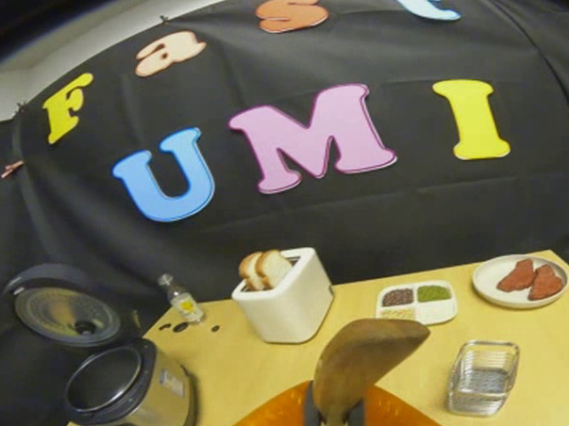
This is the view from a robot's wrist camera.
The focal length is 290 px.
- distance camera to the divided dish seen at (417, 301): 48.3cm
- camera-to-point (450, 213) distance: 62.0cm
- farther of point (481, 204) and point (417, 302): Point (481, 204)
